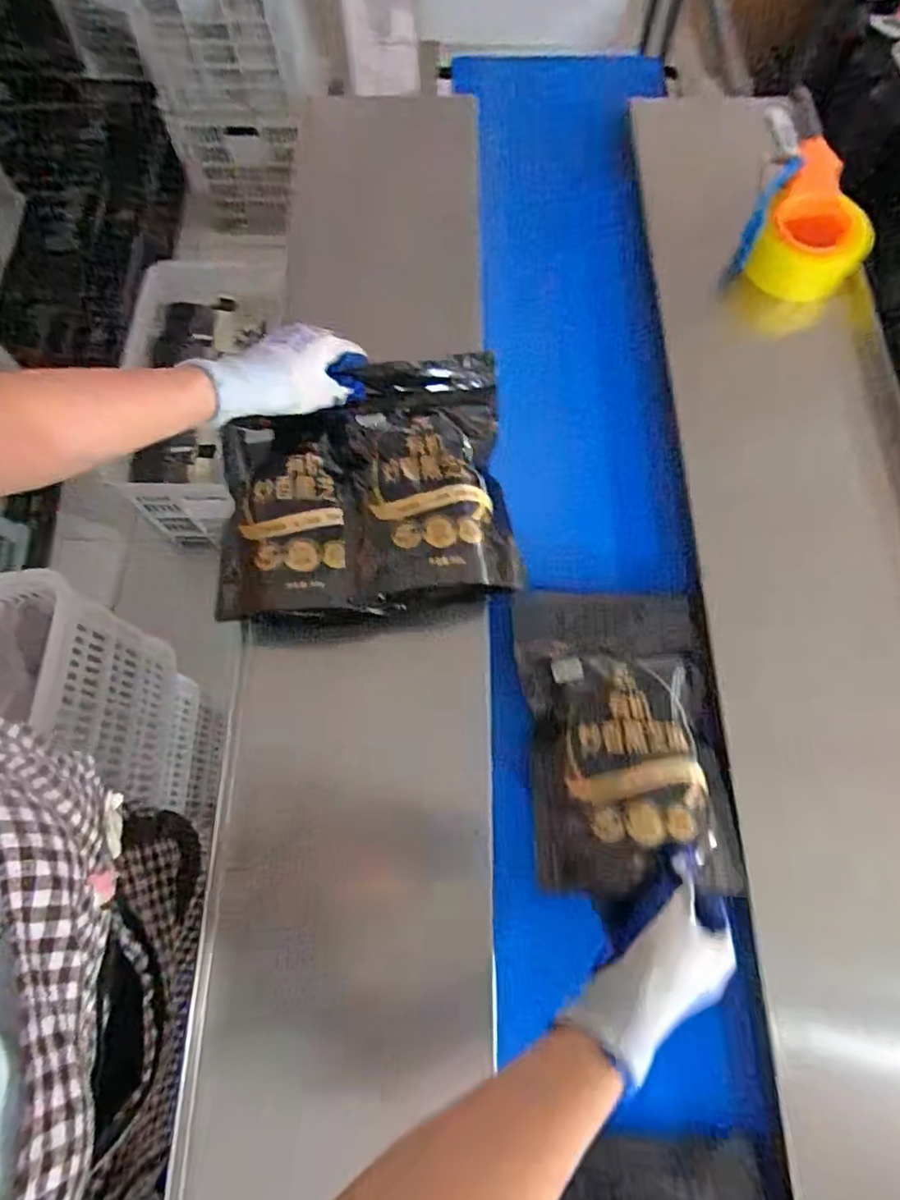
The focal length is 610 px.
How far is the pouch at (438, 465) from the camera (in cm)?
56.5
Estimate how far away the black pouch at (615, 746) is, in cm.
51.4
